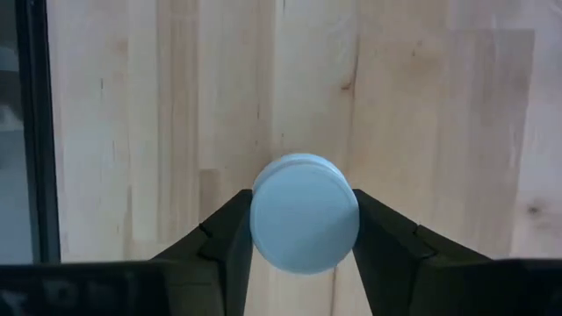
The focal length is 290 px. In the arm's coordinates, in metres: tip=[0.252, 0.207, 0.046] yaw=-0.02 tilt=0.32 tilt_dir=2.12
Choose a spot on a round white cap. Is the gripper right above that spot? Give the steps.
Round white cap: pixel (305, 220)
Spot straight below the gripper: (307, 207)
Error right in the picture ≈ 0.001 m
Error up in the picture ≈ 0.001 m
Picture right, in the arm's axes = (cos(yaw), sin(yaw)) = (cos(-0.02), sin(-0.02)) = (1.000, -0.020)
Picture up, in the arm's axes = (-sin(yaw), cos(yaw)) = (0.020, 1.000)
Move = error right * picture right + error up * picture up = 0.001 * (1.000, -0.020) + 0.001 * (0.020, 1.000) = (0.001, 0.001) m
Goal = tip + move = (0.252, 0.207) + (0.001, 0.001) = (0.253, 0.208) m
Distance to move = sqrt(0.001^2 + 0.001^2) = 0.001 m
Lined up (within 0.02 m)? 0.001 < 0.02, so yes
